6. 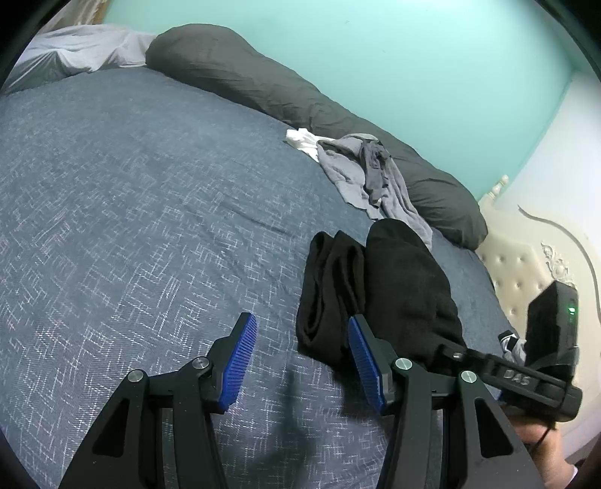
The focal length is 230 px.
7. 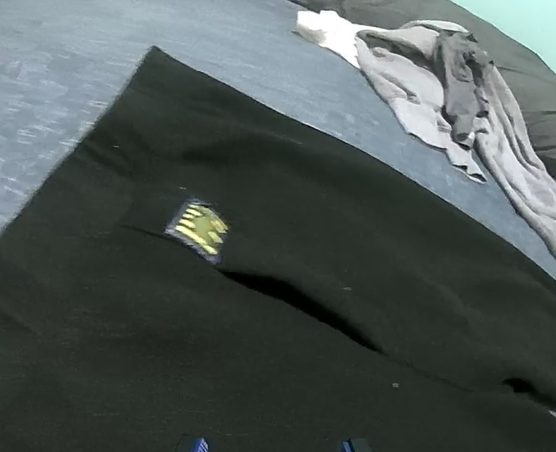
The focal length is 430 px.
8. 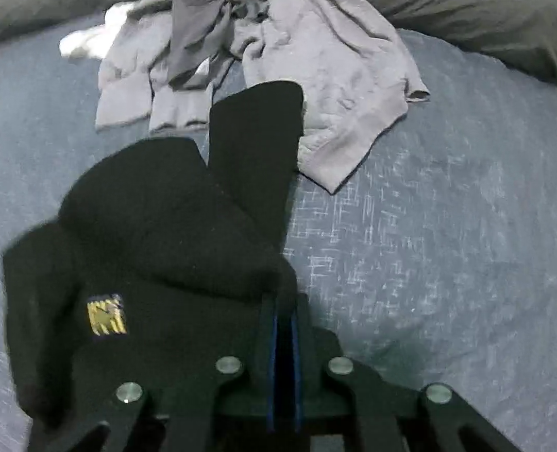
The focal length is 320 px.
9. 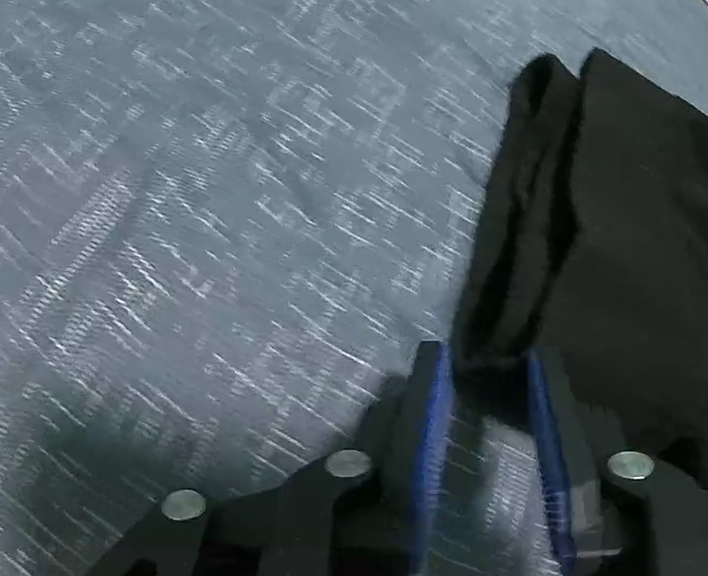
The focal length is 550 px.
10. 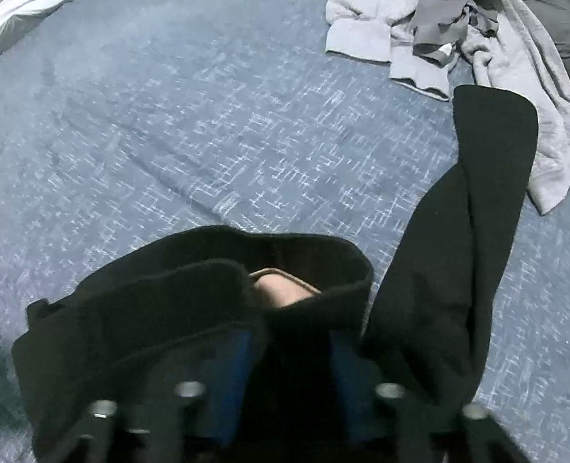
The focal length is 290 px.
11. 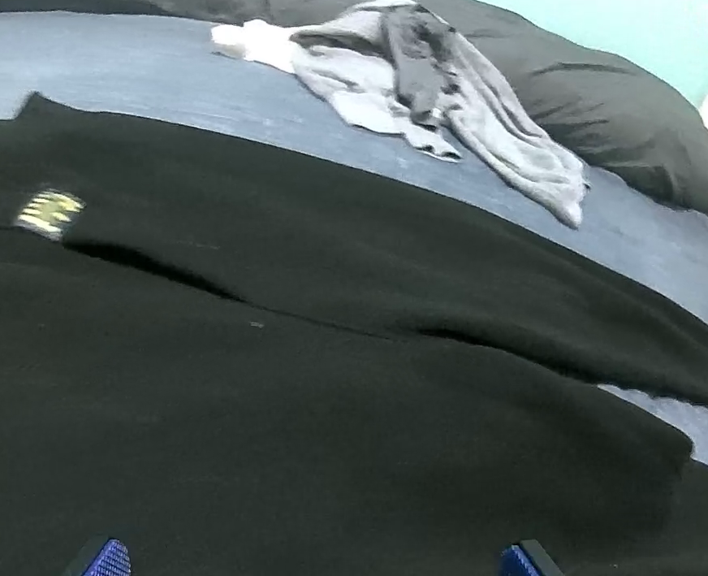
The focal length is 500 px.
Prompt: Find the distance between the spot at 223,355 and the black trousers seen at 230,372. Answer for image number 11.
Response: From the spot at 223,355 to the black trousers seen at 230,372 it is 1.0 cm.

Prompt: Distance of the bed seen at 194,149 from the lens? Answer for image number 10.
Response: The bed seen at 194,149 lies at roughly 23.0 cm from the camera.

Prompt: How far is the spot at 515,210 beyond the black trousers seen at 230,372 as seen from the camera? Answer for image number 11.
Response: Subtracting the depth of the black trousers seen at 230,372 from that of the spot at 515,210 gives 35.4 cm.

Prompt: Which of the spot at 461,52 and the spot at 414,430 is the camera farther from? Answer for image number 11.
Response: Given the spot at 461,52 and the spot at 414,430, the farther one from the lens is the spot at 461,52.

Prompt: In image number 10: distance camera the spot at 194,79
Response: The scene depth at the spot at 194,79 is 26.8 cm.

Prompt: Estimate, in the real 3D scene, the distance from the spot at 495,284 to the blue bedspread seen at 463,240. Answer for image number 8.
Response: From the spot at 495,284 to the blue bedspread seen at 463,240 it is 5.7 cm.

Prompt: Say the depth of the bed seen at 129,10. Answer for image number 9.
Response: By my estimate, the bed seen at 129,10 is 17.1 cm from the camera.

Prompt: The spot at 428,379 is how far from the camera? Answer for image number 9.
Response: The spot at 428,379 has a depth from the camera of 10.6 cm.

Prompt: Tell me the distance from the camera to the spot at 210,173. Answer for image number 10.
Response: The depth of the spot at 210,173 is 22.1 cm.

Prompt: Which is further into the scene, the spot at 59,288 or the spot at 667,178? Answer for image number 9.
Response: From the camera's viewpoint, the farther of the spot at 59,288 and the spot at 667,178 is the spot at 667,178.

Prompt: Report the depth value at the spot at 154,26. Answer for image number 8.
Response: The camera is separated from the spot at 154,26 by 38.6 cm.

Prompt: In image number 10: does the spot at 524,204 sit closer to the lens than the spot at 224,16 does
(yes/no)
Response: yes

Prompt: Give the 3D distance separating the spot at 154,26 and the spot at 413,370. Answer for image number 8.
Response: The spot at 154,26 and the spot at 413,370 sit about 54.0 cm from each other.

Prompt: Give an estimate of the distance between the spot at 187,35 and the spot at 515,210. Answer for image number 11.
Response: The Euclidean distance from the spot at 187,35 to the spot at 515,210 measures 53.1 cm.

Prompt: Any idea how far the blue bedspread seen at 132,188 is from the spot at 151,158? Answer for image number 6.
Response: The blue bedspread seen at 132,188 and the spot at 151,158 sit about 7.8 cm from each other.

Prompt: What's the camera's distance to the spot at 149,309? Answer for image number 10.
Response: The camera is separated from the spot at 149,309 by 13.8 cm.

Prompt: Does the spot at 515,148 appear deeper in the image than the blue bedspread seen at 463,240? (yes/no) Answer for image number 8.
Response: yes

